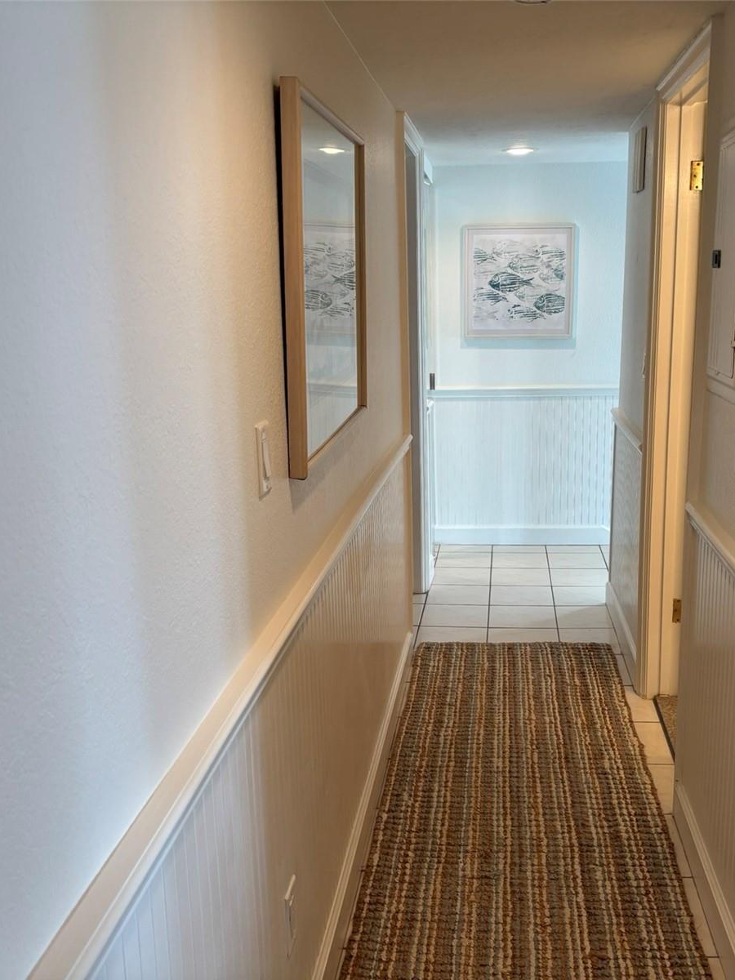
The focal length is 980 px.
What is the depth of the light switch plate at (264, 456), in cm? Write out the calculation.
Opposite edges: (261, 422), (266, 497)
True size ≈ 12.5 cm
Size in the image = √((266 − 261)² + (497 − 422)²) = 75 px
Depth = focal length × true size ÷ size in the image = 980 × 12.5 ÷ 75 = 163.3 cm
